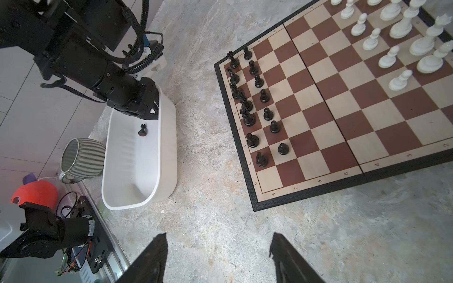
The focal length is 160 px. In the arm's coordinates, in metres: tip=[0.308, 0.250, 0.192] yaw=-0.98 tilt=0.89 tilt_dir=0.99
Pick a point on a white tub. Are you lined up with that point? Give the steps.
White tub: at (132, 171)
Going straight down, the gripper lands at: (265, 222)
Gap right in the image ≈ -0.312 m
Gap up in the image ≈ 0.107 m
Image right, in the arm's axes = (cos(yaw), sin(yaw)) = (cos(-0.98), sin(-0.98)) = (0.557, -0.830)
Image up, in the arm's axes = (-sin(yaw), cos(yaw)) = (0.830, 0.557)
Move = gap right × image right + gap up × image up = -0.312 × (0.557, -0.830) + 0.107 × (0.830, 0.557) = (-0.085, 0.319) m
New position = tip + move = (0.308, 0.250) + (-0.085, 0.319) = (0.223, 0.569) m
Length of the move = √((-0.085)² + 0.319²) = 0.330 m
Lined up (within 0.02 m)? 0.330 ≥ 0.02, so no
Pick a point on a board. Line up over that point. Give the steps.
Board: at (343, 110)
Going straight down, the gripper lands at: (265, 222)
Gap right in the image ≈ 0.124 m
Gap up in the image ≈ 0.138 m
Image right, in the arm's axes = (cos(yaw), sin(yaw)) = (cos(-0.98), sin(-0.98)) = (0.557, -0.830)
Image up, in the arm's axes = (-sin(yaw), cos(yaw)) = (0.830, 0.557)
Move = gap right × image right + gap up × image up = 0.124 × (0.557, -0.830) + 0.138 × (0.830, 0.557) = (0.184, -0.026) m
New position = tip + move = (0.308, 0.250) + (0.184, -0.026) = (0.492, 0.224) m
Length of the move = √(0.184² + (-0.026)²) = 0.186 m
Already lined up (within 0.02 m)? 0.186 ≥ 0.02, so no
